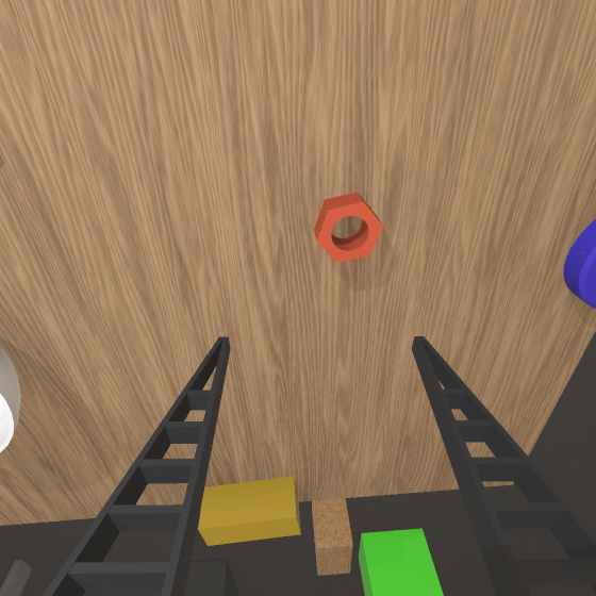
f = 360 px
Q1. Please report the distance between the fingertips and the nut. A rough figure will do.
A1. approximately 13 centimeters

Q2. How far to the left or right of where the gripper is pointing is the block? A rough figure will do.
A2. left by 6 centimeters

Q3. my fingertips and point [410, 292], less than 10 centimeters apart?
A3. no

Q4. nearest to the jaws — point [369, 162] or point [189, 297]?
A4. point [369, 162]

